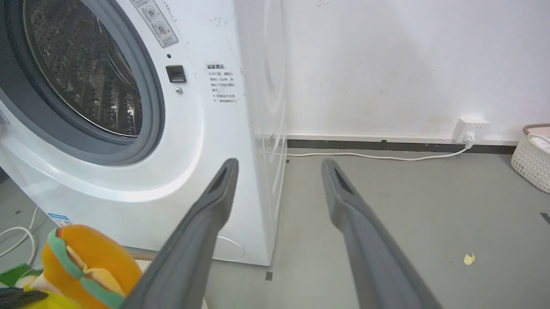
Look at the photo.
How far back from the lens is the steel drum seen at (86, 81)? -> 464 mm
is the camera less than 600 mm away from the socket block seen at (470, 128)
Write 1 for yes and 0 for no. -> 0
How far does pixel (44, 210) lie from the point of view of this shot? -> 529 mm
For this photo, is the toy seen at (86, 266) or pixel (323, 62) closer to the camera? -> the toy seen at (86, 266)
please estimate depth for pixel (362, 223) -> 72 mm
